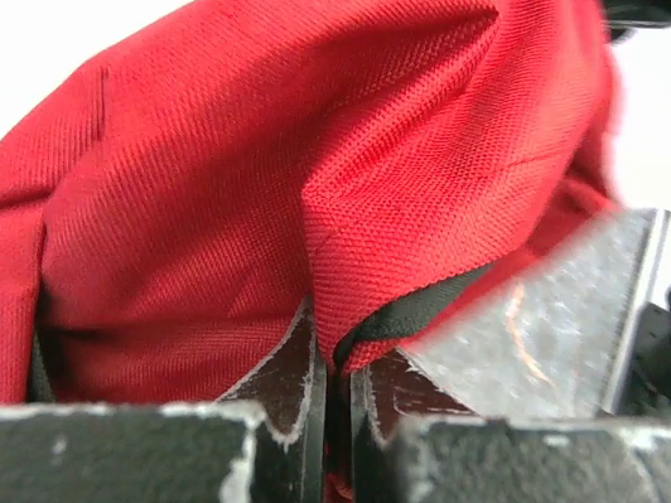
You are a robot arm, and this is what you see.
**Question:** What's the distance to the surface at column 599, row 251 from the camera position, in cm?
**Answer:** 69.9 centimetres

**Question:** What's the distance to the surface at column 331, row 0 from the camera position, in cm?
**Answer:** 9.6 centimetres

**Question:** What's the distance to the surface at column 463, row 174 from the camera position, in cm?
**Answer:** 9.1 centimetres

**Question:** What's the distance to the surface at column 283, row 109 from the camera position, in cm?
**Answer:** 10.4 centimetres

